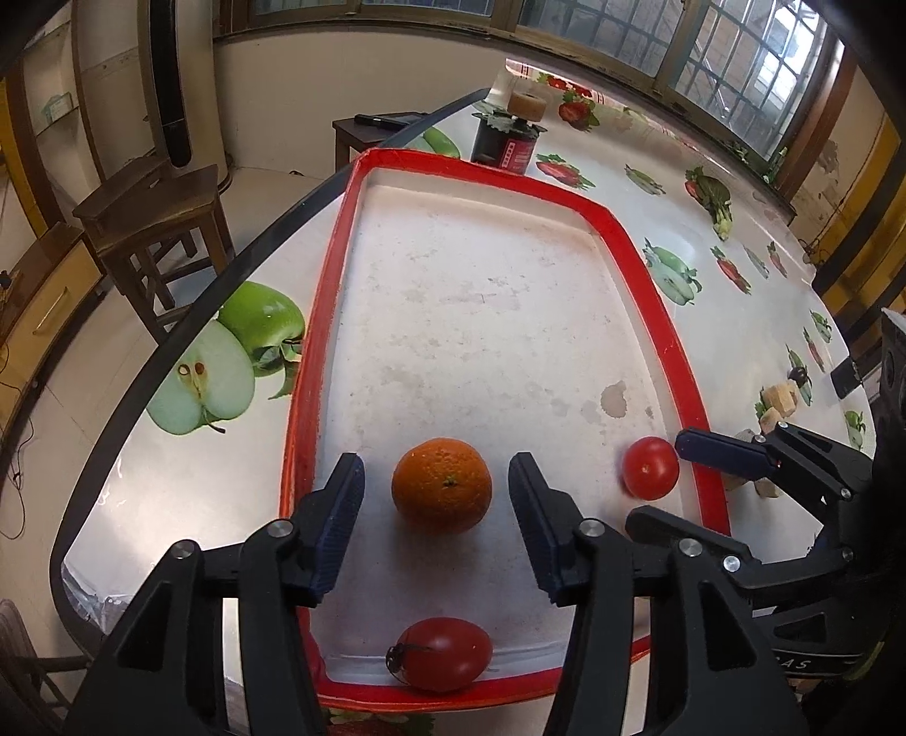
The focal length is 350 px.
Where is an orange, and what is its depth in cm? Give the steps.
Pixel: (441, 481)
Edge pixels: (391, 485), (491, 485)
Size in the image = 491 - 391 = 100 px
Actual size ≈ 3.4 cm
Depth = focal length * actual size / size in the image = 350 * 3.4 / 100 = 11.9 cm
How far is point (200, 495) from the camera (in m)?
0.114
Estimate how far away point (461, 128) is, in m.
0.321
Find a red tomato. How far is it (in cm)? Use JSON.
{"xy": [439, 655], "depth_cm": 8.3}
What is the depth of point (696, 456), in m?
0.135
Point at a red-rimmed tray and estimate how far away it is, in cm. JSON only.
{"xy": [397, 180], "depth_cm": 22.7}
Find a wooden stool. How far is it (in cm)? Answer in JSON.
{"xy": [162, 213], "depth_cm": 61.3}
